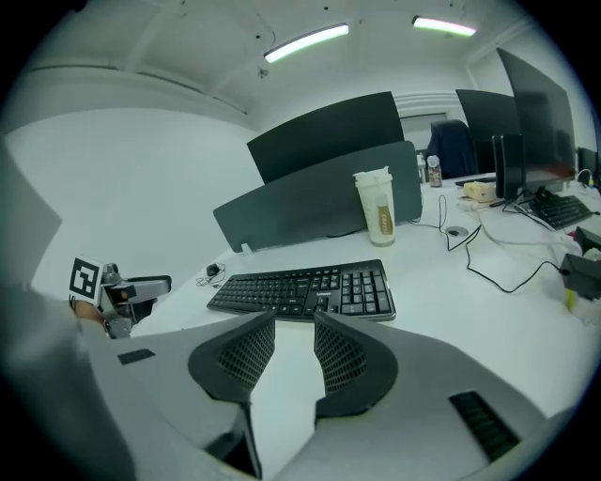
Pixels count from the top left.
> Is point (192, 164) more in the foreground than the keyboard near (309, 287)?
No.
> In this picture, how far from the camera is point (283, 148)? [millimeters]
Point (283, 148) sits about 523 millimeters away.
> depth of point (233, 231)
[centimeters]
I'd estimate 63.2 centimeters.
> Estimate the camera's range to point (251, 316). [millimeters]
I'd estimate 96 millimeters.
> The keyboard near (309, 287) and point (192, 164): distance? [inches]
roughly 76.2 inches
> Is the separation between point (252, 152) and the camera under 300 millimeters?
No.
